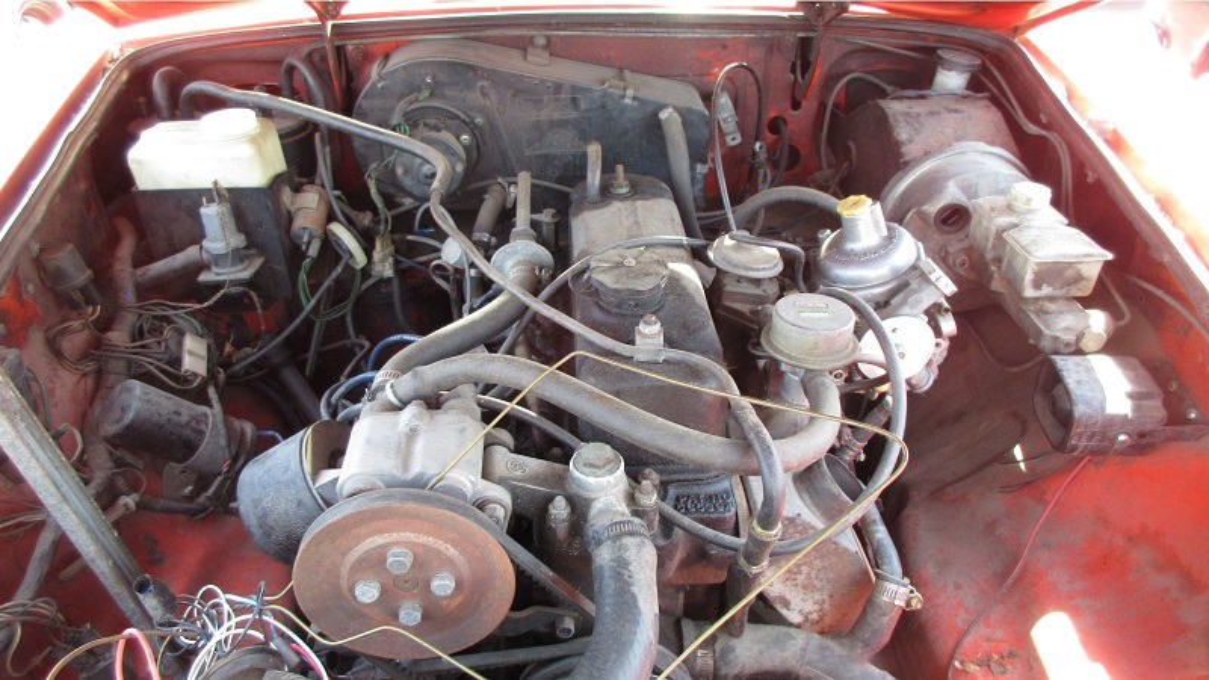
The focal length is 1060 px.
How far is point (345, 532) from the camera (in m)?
0.73
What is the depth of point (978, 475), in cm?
115.3
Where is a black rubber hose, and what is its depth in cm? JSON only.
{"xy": [626, 413], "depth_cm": 78.3}
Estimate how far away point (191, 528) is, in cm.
101.9
